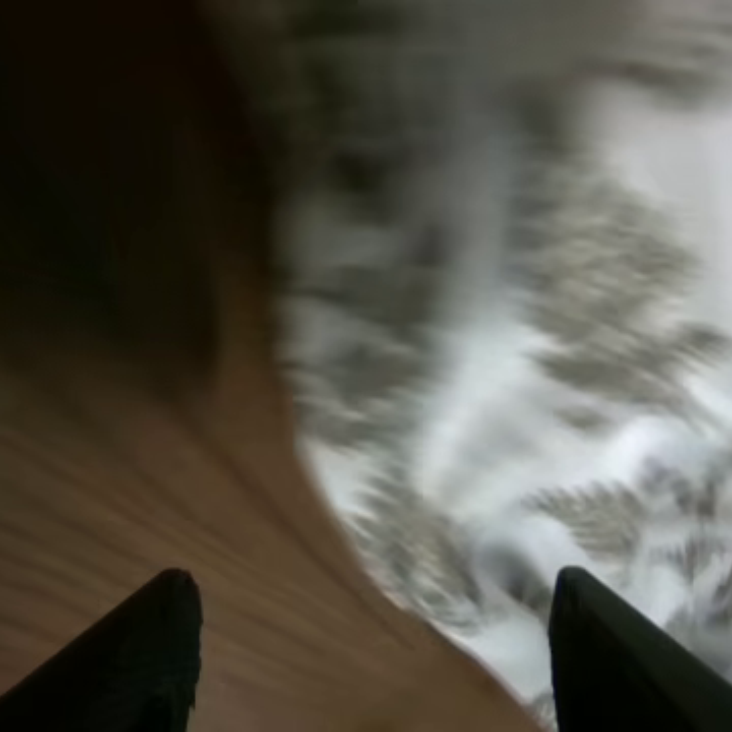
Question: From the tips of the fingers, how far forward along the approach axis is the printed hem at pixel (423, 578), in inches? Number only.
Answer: 1.8

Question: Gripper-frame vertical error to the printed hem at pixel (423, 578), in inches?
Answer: down: 1.5

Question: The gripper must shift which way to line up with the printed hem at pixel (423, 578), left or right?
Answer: right

